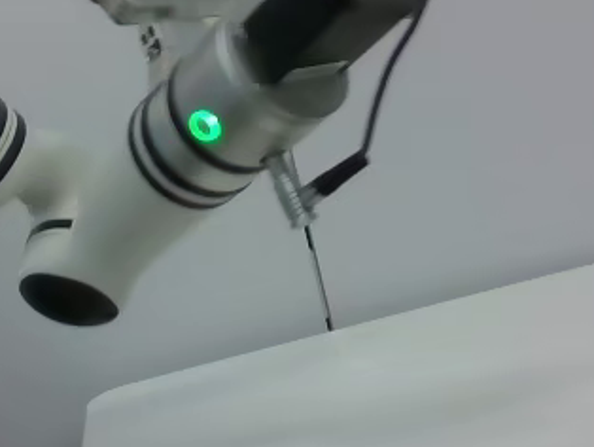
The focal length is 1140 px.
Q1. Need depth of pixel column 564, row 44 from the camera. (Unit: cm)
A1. 84.9cm

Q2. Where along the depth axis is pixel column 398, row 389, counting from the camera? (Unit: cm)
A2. 69.1cm

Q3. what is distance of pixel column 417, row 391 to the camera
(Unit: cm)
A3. 68.0cm

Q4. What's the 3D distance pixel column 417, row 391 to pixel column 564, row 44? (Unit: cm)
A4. 31.1cm

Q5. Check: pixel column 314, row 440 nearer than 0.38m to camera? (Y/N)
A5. N

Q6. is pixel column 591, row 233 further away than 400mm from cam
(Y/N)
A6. Y

